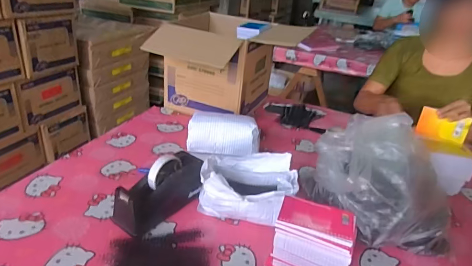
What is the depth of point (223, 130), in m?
0.914
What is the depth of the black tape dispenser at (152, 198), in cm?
72.5
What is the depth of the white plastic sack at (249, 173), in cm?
74.2
